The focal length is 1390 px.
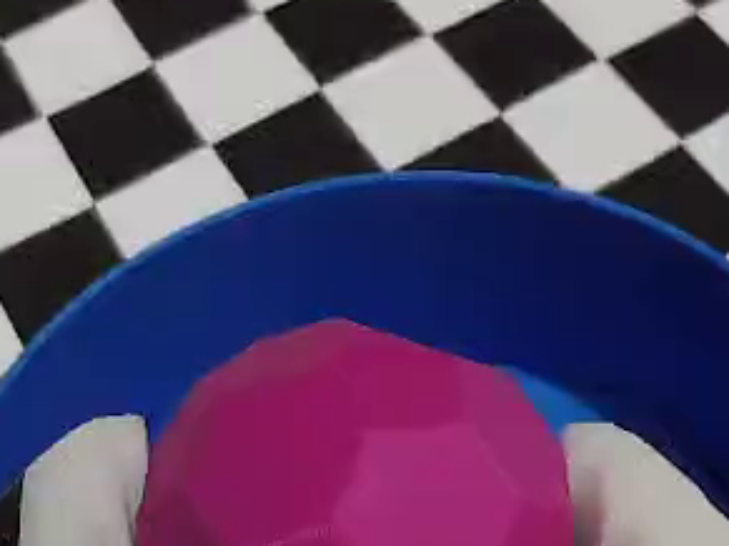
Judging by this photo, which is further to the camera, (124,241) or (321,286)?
(124,241)

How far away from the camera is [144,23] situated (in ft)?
0.740

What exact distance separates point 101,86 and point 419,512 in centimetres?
13.5

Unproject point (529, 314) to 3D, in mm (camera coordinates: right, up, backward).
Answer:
(21, -5, -173)

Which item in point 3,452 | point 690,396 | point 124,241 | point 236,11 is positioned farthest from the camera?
point 236,11

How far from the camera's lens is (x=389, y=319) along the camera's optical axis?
178mm

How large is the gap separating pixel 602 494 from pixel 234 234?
0.204 ft

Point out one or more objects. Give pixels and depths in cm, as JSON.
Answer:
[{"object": "pink ball", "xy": [356, 532], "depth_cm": 9.9}, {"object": "round blue box", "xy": [710, 331], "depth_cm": 15.3}]

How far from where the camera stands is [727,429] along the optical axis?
0.535 ft

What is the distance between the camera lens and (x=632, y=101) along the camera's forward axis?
211 millimetres

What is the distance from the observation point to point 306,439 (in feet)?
0.343

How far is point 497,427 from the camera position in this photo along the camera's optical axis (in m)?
0.108

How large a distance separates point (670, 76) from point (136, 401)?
0.101 meters

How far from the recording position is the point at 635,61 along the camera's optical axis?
21.5 cm

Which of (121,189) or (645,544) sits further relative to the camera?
(121,189)

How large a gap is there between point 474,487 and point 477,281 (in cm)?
6.8

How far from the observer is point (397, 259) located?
0.166 m

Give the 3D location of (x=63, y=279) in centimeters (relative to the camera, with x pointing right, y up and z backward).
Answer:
(-4.4, -0.1, -19.8)
